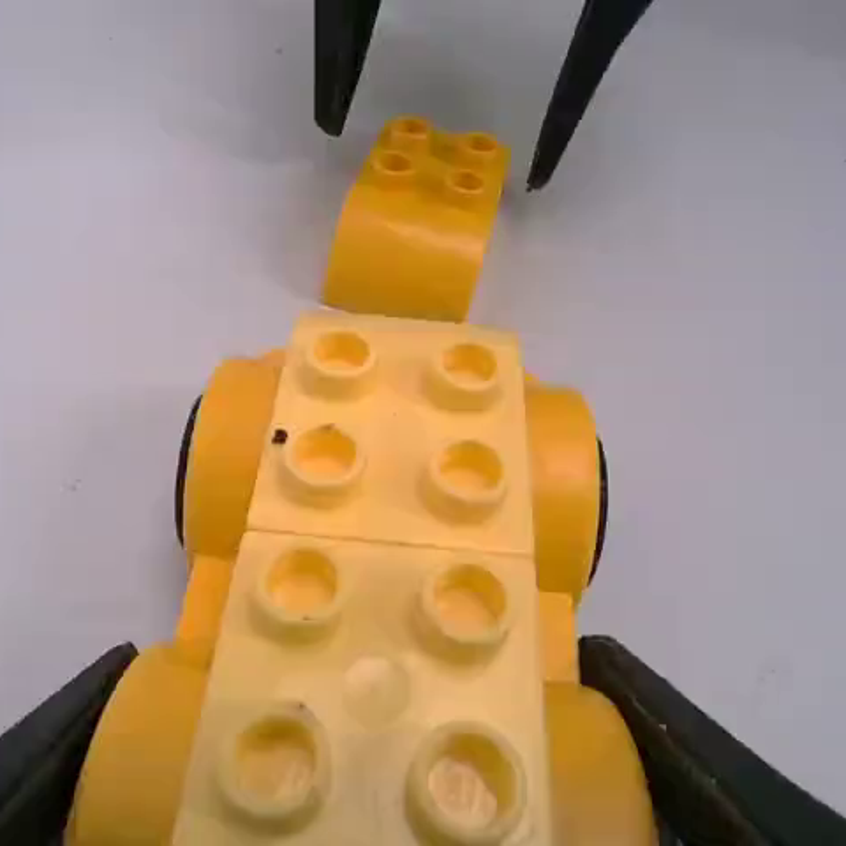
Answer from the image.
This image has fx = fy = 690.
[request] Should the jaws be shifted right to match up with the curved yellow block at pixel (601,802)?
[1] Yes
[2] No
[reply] [1]
